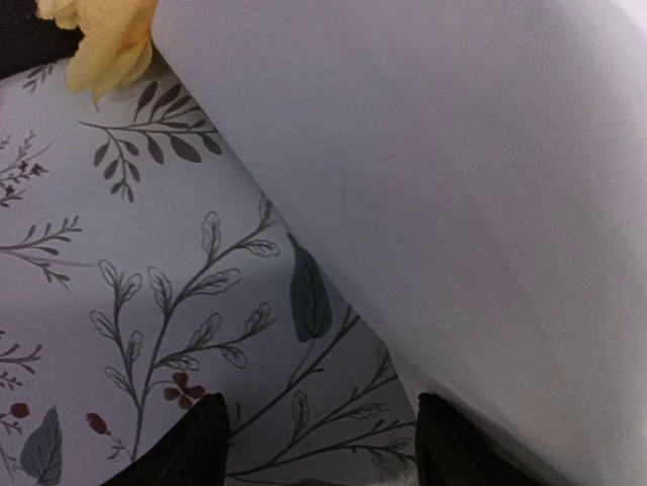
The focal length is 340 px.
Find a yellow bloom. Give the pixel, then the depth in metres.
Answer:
(106,42), 0.089 metres

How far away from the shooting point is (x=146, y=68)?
10.5cm

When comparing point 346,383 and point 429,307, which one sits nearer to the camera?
point 429,307

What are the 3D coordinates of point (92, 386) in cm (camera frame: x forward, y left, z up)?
(8.6, 7.2, -4.7)

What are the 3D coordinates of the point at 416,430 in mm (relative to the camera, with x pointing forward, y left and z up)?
(112, -36, -72)

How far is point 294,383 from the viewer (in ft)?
0.34

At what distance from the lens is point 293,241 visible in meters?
0.11

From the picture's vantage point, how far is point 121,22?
87 mm

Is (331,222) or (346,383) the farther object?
(346,383)

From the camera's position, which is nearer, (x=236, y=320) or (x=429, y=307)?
(x=429, y=307)

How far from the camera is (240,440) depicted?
9.6 centimetres

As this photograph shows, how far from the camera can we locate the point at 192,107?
11.3 cm

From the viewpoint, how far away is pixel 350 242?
3.44 inches

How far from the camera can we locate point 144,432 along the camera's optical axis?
0.288ft

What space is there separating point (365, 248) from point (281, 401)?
0.190ft

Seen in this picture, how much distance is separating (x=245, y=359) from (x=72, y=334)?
5.8cm
